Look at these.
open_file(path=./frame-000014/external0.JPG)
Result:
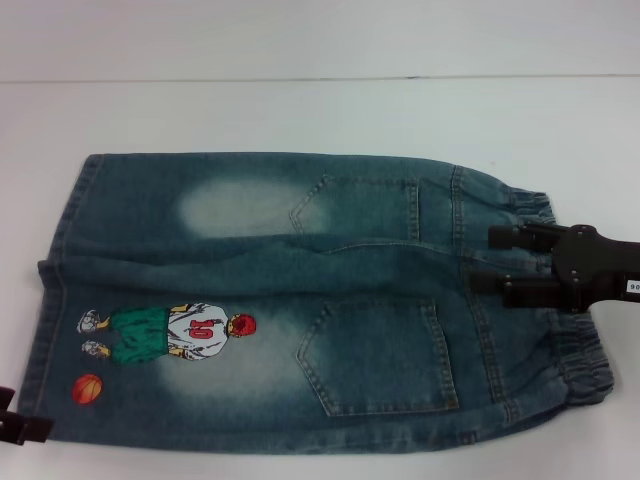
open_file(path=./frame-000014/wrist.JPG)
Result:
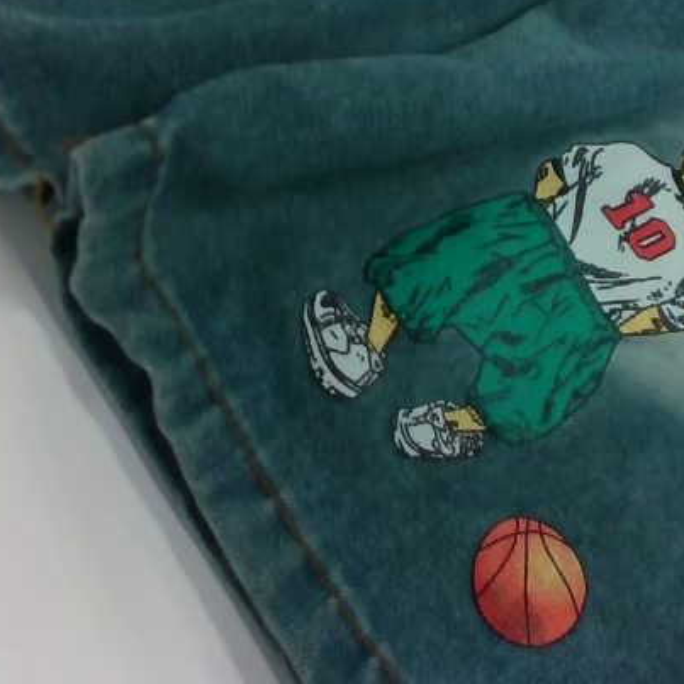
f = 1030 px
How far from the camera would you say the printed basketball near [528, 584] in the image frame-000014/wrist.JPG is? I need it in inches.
~8.8 inches.
